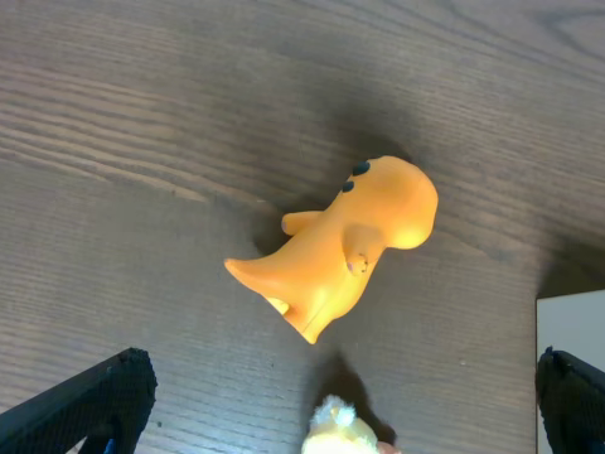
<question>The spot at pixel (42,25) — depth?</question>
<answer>roughly 353mm</answer>
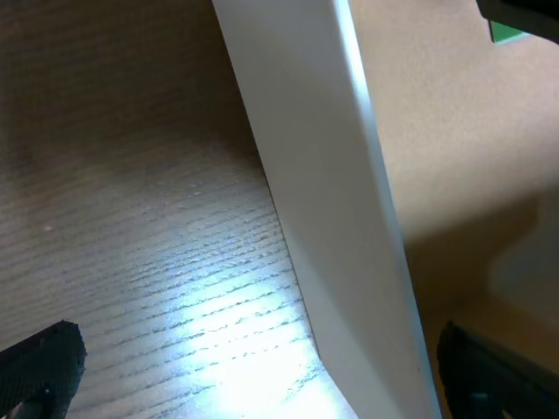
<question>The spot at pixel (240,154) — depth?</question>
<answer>roughly 165mm</answer>
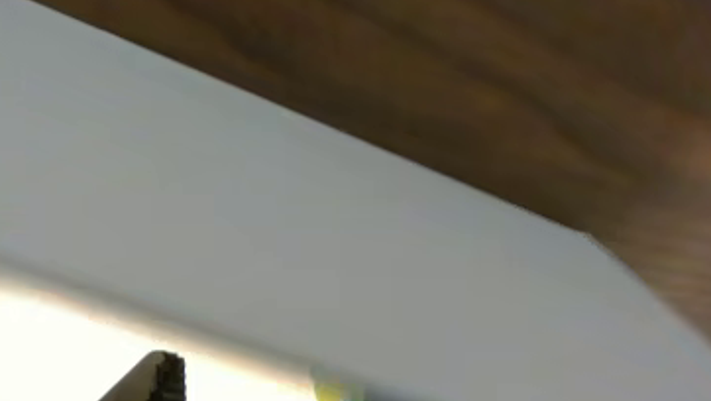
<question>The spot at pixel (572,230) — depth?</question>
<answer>roughly 185mm</answer>
